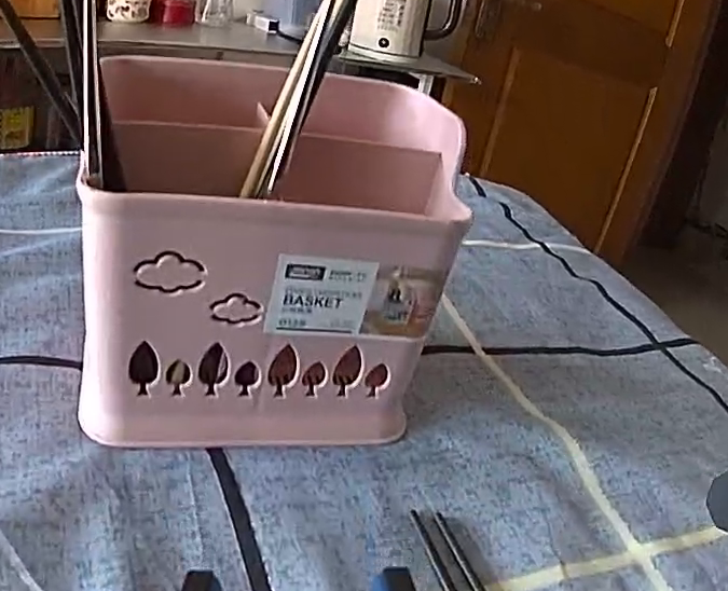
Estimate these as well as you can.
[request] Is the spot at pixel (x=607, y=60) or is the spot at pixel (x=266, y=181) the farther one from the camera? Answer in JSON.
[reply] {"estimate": "spot at pixel (x=607, y=60)"}
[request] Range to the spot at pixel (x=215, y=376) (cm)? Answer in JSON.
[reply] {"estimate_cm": 26.4}
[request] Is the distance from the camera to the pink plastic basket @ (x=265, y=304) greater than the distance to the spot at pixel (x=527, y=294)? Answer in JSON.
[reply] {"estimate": false}
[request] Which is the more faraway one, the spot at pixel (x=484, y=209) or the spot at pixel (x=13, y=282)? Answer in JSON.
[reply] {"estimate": "spot at pixel (x=484, y=209)"}
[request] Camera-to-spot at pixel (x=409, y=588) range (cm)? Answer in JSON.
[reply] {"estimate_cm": 11.0}
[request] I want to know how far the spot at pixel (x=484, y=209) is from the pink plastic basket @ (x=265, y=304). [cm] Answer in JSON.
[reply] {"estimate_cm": 40.3}
